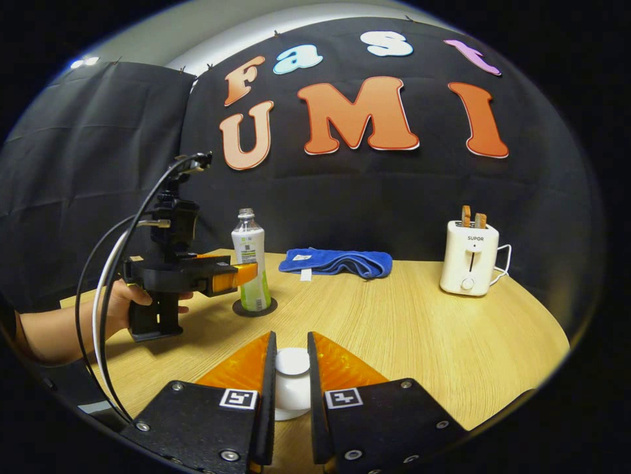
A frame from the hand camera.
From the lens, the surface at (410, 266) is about 57 centimeters away.
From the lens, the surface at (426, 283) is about 45 centimeters away.
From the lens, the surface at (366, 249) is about 65 centimeters away.
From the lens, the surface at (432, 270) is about 52 centimeters away.
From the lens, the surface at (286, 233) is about 74 centimeters away.
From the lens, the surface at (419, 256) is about 59 centimeters away.
